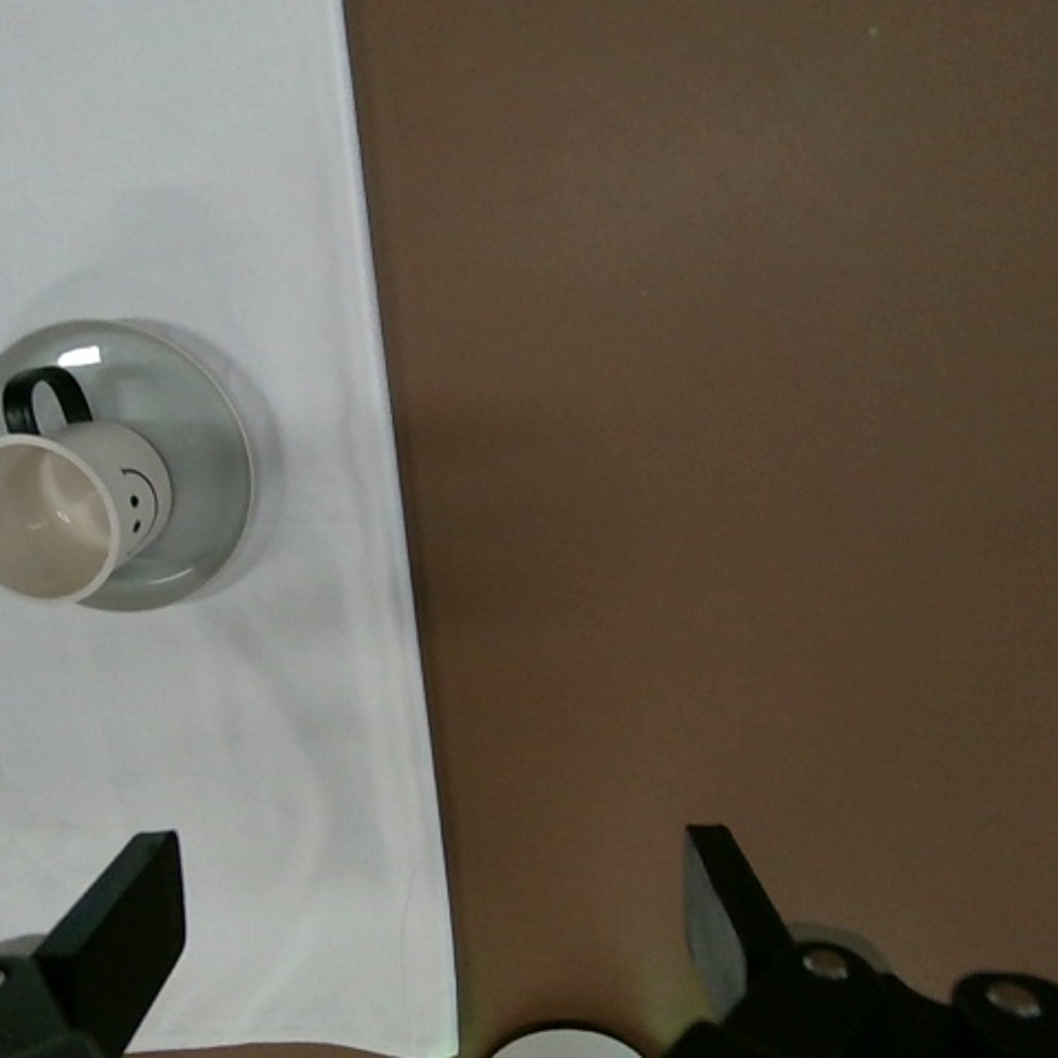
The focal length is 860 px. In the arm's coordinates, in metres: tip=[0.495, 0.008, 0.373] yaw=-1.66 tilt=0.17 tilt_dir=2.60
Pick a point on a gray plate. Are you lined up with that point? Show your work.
Gray plate: pixel (203, 430)
Spot straight below the gripper: (510, 469)
Error right in the image ≈ -0.190 m
Error up in the image ≈ 0.025 m
Image right, in the arm's axes = (cos(yaw), sin(yaw)) = (cos(-1.66), sin(-1.66)) = (-0.089, -0.996)
Image up, in the arm's axes = (-sin(yaw), cos(yaw)) = (0.996, -0.089)
Move = error right × image right + error up × image up = -0.190 × (-0.089, -0.996) + 0.025 × (0.996, -0.089) = (0.042, 0.187) m
New position = tip + move = (0.495, 0.008) + (0.042, 0.187) = (0.537, 0.195) m
Length of the move = √(0.042² + 0.187²) = 0.192 m
Lined up (within 0.02 m)? 0.192 ≥ 0.02, so no
